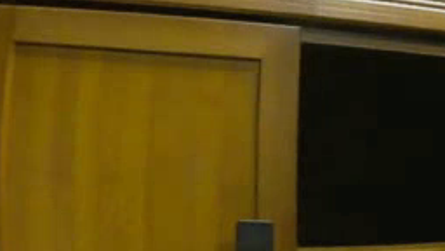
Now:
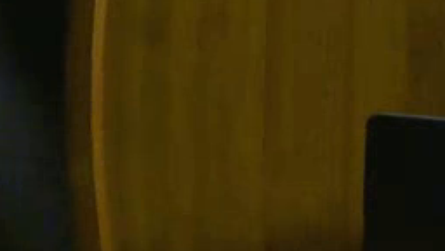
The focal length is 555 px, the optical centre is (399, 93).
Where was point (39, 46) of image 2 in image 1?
out of view
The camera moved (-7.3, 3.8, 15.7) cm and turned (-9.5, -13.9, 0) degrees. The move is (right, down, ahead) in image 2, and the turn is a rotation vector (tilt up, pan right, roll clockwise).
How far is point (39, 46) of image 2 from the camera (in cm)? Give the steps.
In image 1: out of view, so can't triangulate
Estimated depth ≈ 66.0 cm
